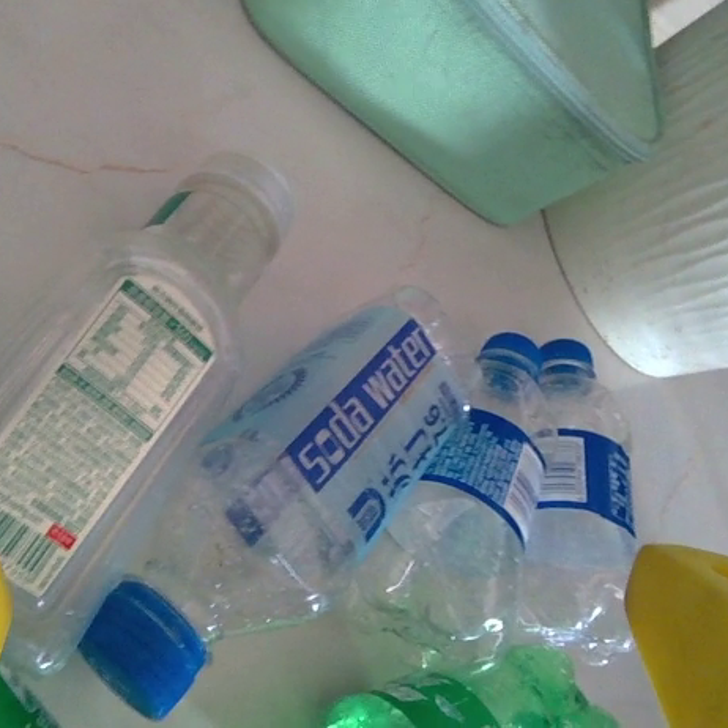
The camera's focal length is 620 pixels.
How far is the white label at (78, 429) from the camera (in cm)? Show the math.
Real span ≈ 2.7 cm
Edge pixels: (34, 396), (132, 470)
Apparent span = √((132 − 34)² + (470 − 396)²) = 123 px
Depth = focal length × real span ÷ apparent span = 620 × 2.7 ÷ 123 = 13.6 cm
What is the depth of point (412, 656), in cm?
21.8
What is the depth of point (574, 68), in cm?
28.4
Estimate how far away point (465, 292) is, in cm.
34.1
